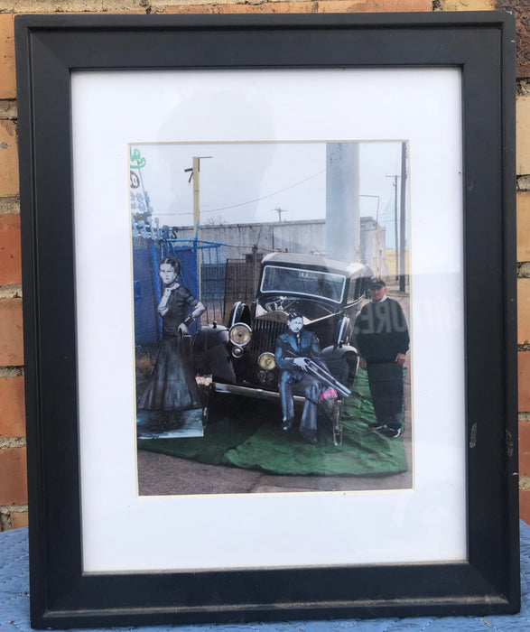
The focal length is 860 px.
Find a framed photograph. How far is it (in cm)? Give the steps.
Pixel: (268, 315)
Edges: (264, 17), (273, 618)
Size in pixels = √((273 - 264)² + (618 - 17)²) = 601 px
Real size ≈ 43.2 cm
Distance = focal length × real size / size in pixels = 860 × 43.2 / 601 = 61.8 cm
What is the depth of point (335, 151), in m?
0.620
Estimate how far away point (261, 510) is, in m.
0.622
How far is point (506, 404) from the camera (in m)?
0.619
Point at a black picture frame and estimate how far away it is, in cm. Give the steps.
Pixel: (60, 356)
Edges: (259, 17), (277, 618)
Size in pixels = √((277 - 259)² + (618 - 17)²) = 601 px
Real size ≈ 42.8 cm
Distance = focal length × real size / size in pixels = 860 × 42.8 / 601 = 61.2 cm
